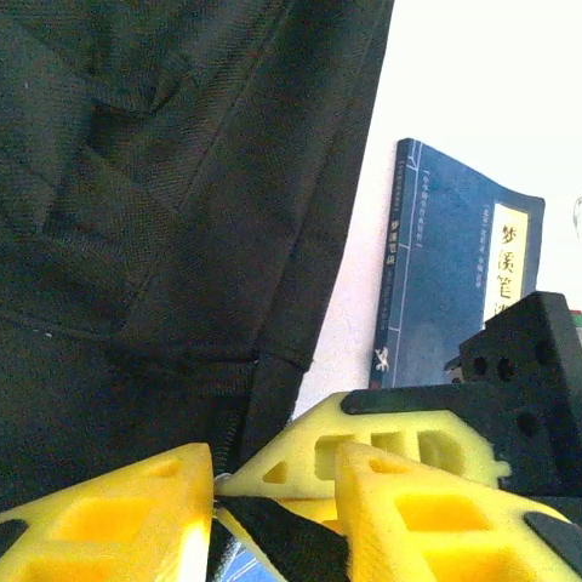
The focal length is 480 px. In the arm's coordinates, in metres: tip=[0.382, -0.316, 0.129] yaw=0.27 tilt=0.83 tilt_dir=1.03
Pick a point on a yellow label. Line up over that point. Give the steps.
Yellow label: at (509, 223)
Going straight down, the gripper lands at: (98, 404)
Gap right in the image ~ 0.276 m
Gap up in the image ~ 0.099 m
Image right, in the arm's axes = (cos(yaw), sin(yaw)) = (cos(0.27), sin(0.27)) = (0.964, 0.267)
Image up, in the arm's axes = (-sin(yaw), cos(yaw)) = (-0.267, 0.964)
Move = gap right * image right + gap up * image up = 0.276 * (0.964, 0.267) + 0.099 * (-0.267, 0.964) = (0.240, 0.169) m
New position = tip + move = (0.382, -0.316) + (0.240, 0.169) = (0.622, -0.147) m
Length of the move = sqrt(0.240**2 + 0.169**2) = 0.294 m
Already lined up (within 0.02 m)? 0.294 >= 0.02, so no
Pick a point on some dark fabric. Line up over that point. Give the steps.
Dark fabric: at (304, 551)
Going straight down, the gripper lands at: (98, 404)
Gap right in the image ~ 0.008 m
Gap up in the image ~ -0.018 m
Image right, in the arm's axes = (cos(yaw), sin(yaw)) = (cos(0.27), sin(0.27)) = (0.964, 0.267)
Image up, in the arm's axes = (-sin(yaw), cos(yaw)) = (-0.267, 0.964)
Move = gap right * image right + gap up * image up = 0.008 * (0.964, 0.267) + (-0.018) * (-0.267, 0.964) = (0.013, -0.015) m
New position = tip + move = (0.382, -0.316) + (0.013, -0.015) = (0.395, -0.331) m
Length of the move = sqrt(0.013**2 + (-0.015)**2) = 0.01985 m
Already lined up (within 0.02 m)? 0.01985 < 0.02, so yes
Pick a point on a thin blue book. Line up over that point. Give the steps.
Thin blue book: at (463, 233)
Going straight down, the gripper lands at: (98, 404)
Gap right in the image ~ 0.230 m
Gap up in the image ~ 0.088 m
Image right, in the arm's axes = (cos(yaw), sin(yaw)) = (cos(0.27), sin(0.27)) = (0.964, 0.267)
Image up, in the arm's axes = (-sin(yaw), cos(yaw)) = (-0.267, 0.964)
Move = gap right * image right + gap up * image up = 0.230 * (0.964, 0.267) + 0.088 * (-0.267, 0.964) = (0.198, 0.146) m
New position = tip + move = (0.382, -0.316) + (0.198, 0.146) = (0.580, -0.170) m
Length of the move = sqrt(0.198**2 + 0.146**2) = 0.246 m
Already lined up (within 0.02 m)? 0.246 >= 0.02, so no
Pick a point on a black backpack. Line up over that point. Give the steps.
Black backpack: at (118, 181)
Going straight down, the gripper lands at: (98, 404)
Gap right in the image ~ -0.013 m, ignoring height (the point only appears right of the landing spot because of the viewpoint)
Gap up in the image ~ 0.069 m
Image right, in the arm's axes = (cos(yaw), sin(yaw)) = (cos(0.27), sin(0.27)) = (0.964, 0.267)
Image up, in the arm's axes = (-sin(yaw), cos(yaw)) = (-0.267, 0.964)
Move = gap right * image right + gap up * image up = -0.013 * (0.964, 0.267) + 0.069 * (-0.267, 0.964) = (-0.031, 0.063) m
New position = tip + move = (0.382, -0.316) + (-0.031, 0.063) = (0.351, -0.253) m
Length of the move = sqrt((-0.031)**2 + 0.063**2) = 0.070 m
Already lined up (within 0.02 m)? 0.070 >= 0.02, so no
